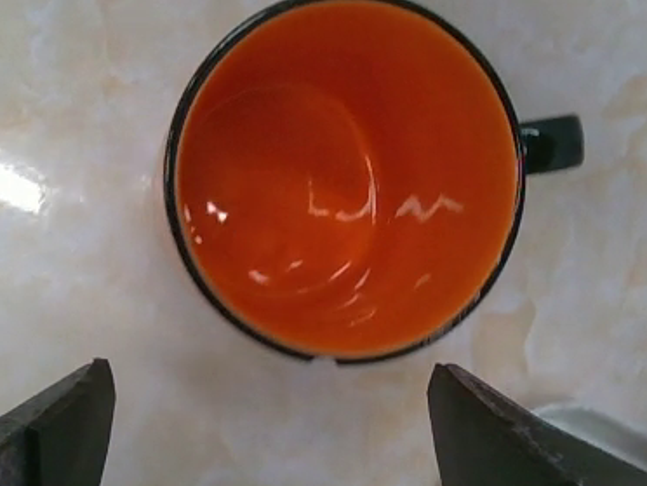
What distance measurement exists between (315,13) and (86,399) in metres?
0.102

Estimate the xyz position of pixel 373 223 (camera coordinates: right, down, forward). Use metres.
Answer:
(0.017, -0.006, 0.242)

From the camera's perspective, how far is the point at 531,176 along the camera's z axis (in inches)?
10.77

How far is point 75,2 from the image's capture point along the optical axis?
221 mm

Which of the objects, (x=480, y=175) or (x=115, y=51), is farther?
(x=115, y=51)

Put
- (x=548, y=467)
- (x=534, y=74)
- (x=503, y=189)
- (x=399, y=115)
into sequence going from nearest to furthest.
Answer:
(x=548, y=467)
(x=503, y=189)
(x=399, y=115)
(x=534, y=74)

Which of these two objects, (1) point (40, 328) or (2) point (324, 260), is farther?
(2) point (324, 260)

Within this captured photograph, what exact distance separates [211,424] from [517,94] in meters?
0.170

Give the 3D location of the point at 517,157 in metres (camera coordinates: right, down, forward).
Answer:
(0.048, -0.021, 0.172)

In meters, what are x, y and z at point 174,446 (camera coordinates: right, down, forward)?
(-0.053, 0.072, 0.234)

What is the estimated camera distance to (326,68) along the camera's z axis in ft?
0.694

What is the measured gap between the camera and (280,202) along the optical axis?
238 mm

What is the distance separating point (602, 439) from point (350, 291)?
13.4 centimetres

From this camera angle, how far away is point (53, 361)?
221 millimetres

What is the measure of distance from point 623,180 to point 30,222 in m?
0.229

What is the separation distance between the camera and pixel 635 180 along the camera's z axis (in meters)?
0.289

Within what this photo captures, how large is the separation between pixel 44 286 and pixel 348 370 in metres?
0.112

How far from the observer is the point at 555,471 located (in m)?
0.090

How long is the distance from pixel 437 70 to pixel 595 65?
0.131 metres

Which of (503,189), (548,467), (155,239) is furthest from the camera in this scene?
(155,239)

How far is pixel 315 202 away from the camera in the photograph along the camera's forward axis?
241 mm

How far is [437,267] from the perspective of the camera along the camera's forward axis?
0.196 metres

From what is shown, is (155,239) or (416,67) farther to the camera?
(155,239)
